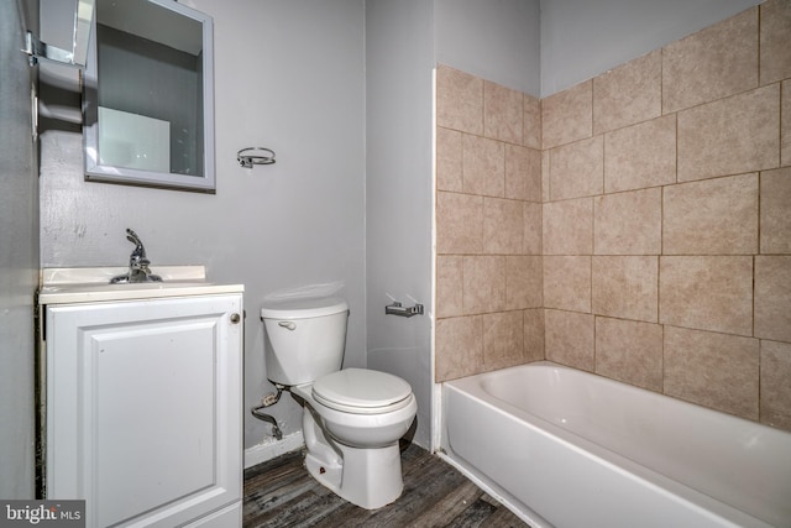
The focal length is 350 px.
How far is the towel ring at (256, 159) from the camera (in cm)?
160.7
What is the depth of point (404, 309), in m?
1.725
